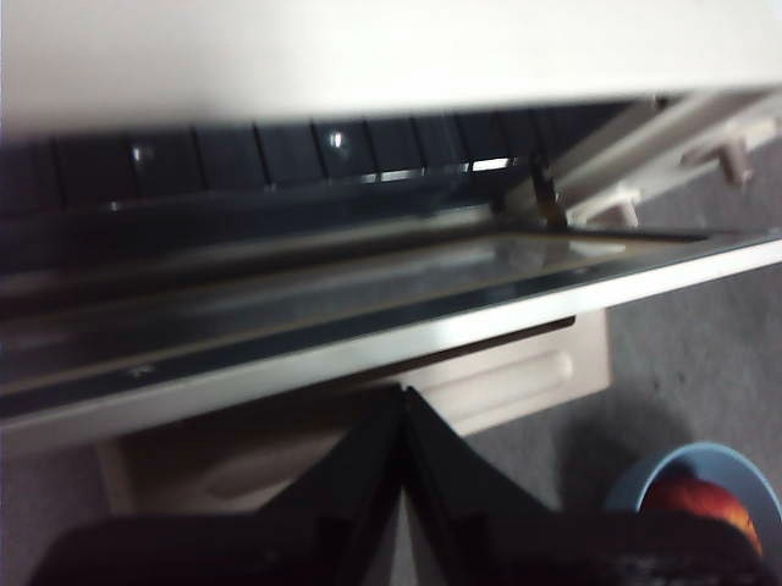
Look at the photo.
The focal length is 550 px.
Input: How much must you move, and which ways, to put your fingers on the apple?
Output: 16.5 cm to the right / 14.3 cm down / 14.5 cm forward
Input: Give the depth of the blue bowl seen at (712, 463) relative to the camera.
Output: 32.2 cm
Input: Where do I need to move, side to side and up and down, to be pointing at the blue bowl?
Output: 17.9 cm to the right / 13.3 cm down
